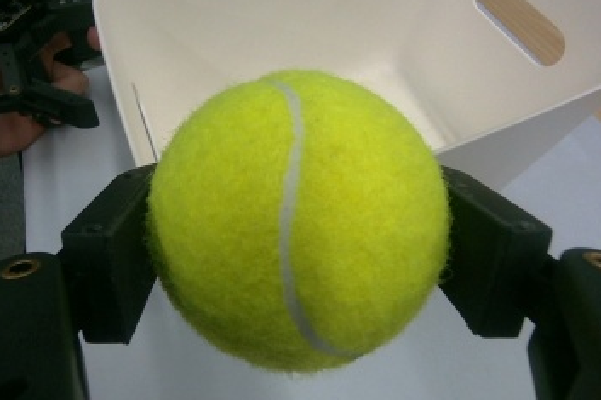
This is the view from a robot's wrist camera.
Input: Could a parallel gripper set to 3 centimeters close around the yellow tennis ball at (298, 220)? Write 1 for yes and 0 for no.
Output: 0
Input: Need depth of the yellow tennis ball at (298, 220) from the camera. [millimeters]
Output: 65 millimeters.
